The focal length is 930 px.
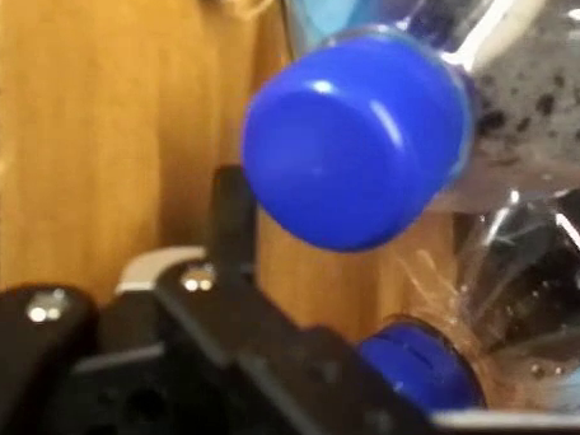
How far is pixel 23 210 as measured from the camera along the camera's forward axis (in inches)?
5.49

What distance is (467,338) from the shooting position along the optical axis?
21.1 cm

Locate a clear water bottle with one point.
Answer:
[350,141]

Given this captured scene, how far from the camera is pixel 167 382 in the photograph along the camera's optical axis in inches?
4.63

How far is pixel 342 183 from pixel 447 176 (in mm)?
19

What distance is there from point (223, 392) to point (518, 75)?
8.7 centimetres

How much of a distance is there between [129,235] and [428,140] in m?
0.054

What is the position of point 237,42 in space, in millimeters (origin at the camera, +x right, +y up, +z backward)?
(-10, 35, -182)

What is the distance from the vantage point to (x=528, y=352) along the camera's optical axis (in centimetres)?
20.5

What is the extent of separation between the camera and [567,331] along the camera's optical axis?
203mm

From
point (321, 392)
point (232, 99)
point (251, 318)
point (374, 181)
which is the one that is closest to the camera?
point (321, 392)

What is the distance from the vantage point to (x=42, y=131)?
0.142 meters

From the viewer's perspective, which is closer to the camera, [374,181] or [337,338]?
[337,338]

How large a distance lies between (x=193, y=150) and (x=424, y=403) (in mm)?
68

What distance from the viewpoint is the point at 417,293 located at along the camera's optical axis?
216mm

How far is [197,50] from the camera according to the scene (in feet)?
0.566

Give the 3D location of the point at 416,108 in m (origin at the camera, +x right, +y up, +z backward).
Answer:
(0.019, 0.016, -0.137)

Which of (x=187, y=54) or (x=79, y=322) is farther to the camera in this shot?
(x=187, y=54)
